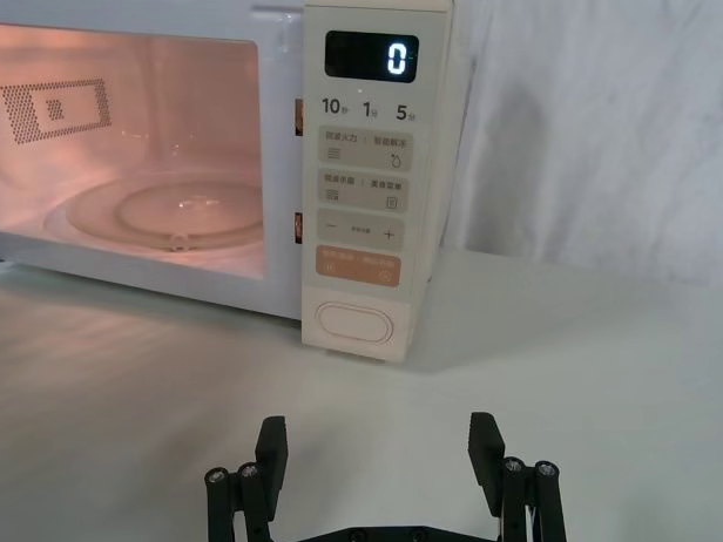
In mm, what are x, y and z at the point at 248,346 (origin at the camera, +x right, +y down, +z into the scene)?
(-91, 61, 369)

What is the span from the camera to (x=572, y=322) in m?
0.437

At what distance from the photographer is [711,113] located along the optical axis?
52.1 centimetres

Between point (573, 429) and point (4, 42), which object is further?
point (4, 42)

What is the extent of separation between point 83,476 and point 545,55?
59.3cm

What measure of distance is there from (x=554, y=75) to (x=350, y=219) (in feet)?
1.282

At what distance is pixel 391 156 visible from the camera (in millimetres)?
278

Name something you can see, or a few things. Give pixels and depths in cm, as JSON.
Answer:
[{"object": "oval button", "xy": [355, 325], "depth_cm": 33.7}]

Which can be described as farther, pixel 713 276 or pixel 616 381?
pixel 713 276

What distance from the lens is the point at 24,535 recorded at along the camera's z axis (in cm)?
22.4

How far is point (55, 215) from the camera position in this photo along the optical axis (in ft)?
1.509

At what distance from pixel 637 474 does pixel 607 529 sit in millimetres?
53

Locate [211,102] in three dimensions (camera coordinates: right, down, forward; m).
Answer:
(-0.201, -0.226, 0.617)

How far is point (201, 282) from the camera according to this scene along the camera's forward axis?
390 millimetres

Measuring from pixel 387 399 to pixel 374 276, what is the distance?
0.089m

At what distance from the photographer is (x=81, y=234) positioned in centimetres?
42.5

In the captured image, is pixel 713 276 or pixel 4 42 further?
pixel 713 276

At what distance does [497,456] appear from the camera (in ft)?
0.505
